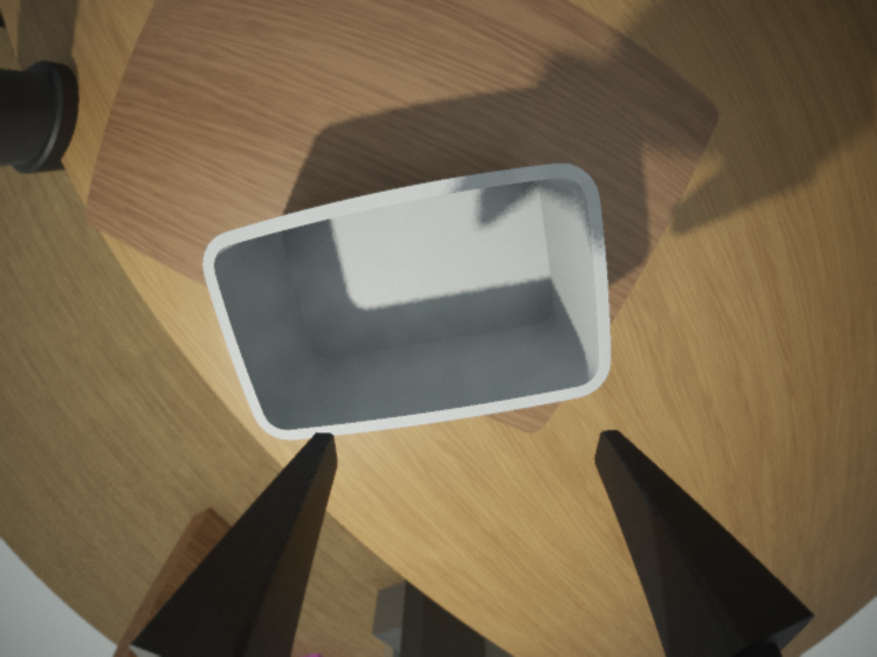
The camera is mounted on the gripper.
<question>Give me the in-plane correction for aiming the gripper at the bin @ (418, 303). (in centimeters)</question>
<answer>Left: 2.2 cm / up: 0.9 cm.</answer>
<question>Give me the in-plane correction for aiming the gripper at point (472, 216). (in centimeters)</question>
<answer>Right: 0.9 cm / up: 6.0 cm.</answer>
<question>Give me the in-plane correction for aiming the gripper at point (318, 59). (in centimeters)</question>
<answer>Left: 7.9 cm / up: 15.6 cm.</answer>
